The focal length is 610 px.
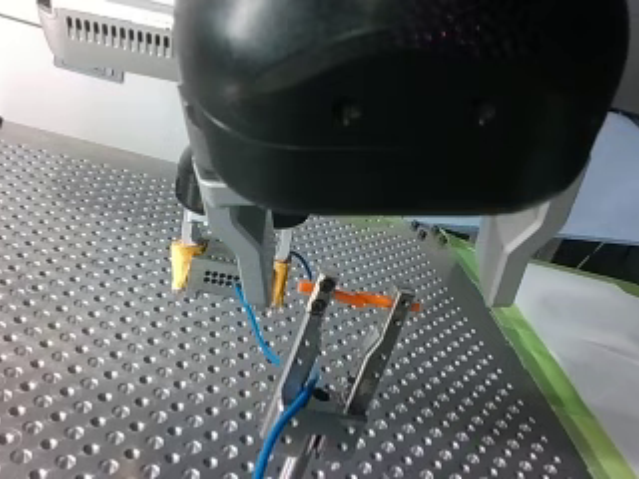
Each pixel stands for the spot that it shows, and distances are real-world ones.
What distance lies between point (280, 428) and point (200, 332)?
25.1cm

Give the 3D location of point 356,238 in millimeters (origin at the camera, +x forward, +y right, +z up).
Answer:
(687, 42, 1)

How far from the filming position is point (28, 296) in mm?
405

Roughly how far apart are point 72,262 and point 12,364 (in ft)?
0.416

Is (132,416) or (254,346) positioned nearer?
(132,416)

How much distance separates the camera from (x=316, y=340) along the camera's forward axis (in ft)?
0.603

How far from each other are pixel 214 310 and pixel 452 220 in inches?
17.98

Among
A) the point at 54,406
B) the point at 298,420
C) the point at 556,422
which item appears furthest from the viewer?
the point at 556,422

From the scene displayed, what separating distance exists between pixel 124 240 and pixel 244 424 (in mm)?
227

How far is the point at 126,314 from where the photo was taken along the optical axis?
0.419 m

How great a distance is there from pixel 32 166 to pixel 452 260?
459 millimetres

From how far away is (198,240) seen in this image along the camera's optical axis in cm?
33.8

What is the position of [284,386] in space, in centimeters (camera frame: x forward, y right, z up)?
(18.6, -1.1, -4.5)

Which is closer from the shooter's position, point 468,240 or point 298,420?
point 298,420

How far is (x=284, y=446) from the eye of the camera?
191mm

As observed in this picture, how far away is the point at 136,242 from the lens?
518 millimetres

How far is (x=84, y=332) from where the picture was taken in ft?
1.287

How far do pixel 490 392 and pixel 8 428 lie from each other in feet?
1.092

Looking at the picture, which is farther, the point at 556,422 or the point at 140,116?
the point at 140,116

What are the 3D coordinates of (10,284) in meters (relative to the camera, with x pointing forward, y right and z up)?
(0.412, -0.206, -0.030)

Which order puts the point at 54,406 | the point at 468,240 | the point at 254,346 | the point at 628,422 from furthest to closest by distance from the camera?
1. the point at 468,240
2. the point at 628,422
3. the point at 254,346
4. the point at 54,406

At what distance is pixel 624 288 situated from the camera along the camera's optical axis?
2.774 ft

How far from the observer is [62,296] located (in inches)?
16.39
